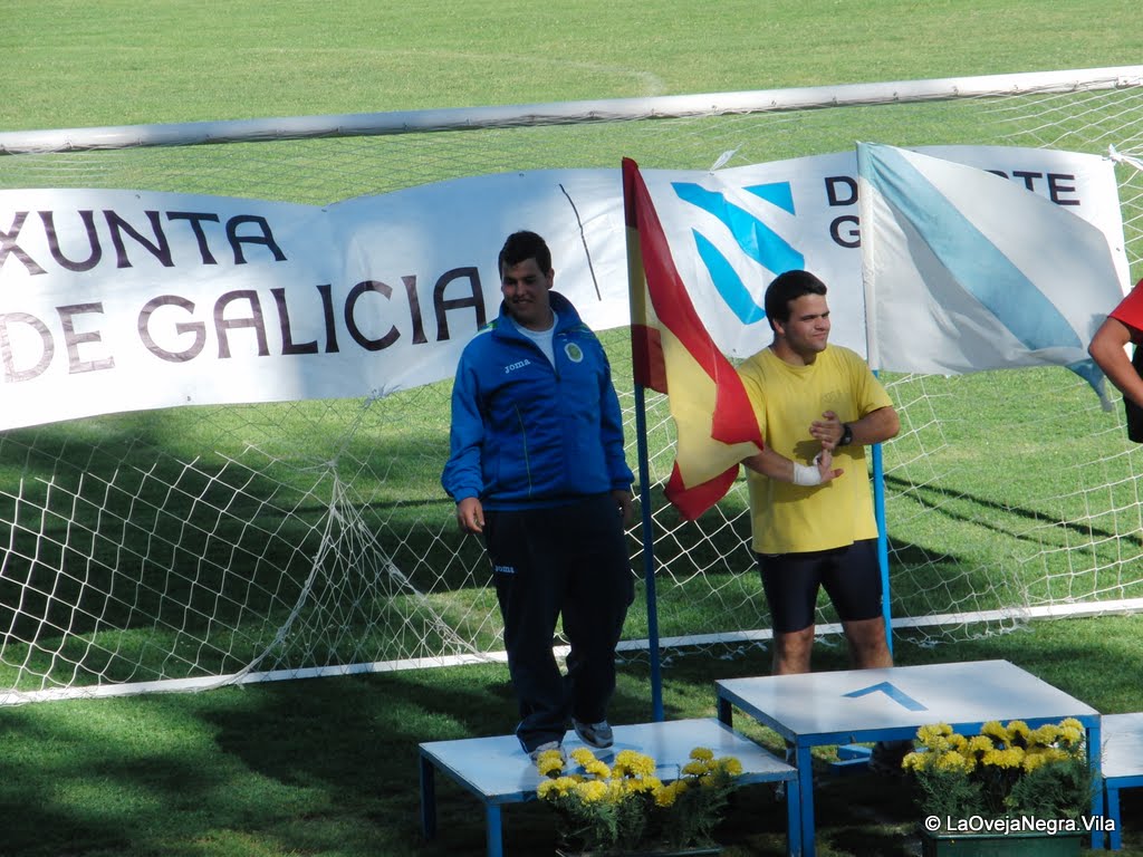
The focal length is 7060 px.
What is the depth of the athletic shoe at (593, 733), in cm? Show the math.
Edge pixels: (574, 731), (612, 731)
True size across the line of sight ≈ 12.9 cm
Size in pixels = 612 - 574 = 38 px
Distance = focal length × true size / size in pixels = 7060 × 12.9 / 38 = 2396.7 cm
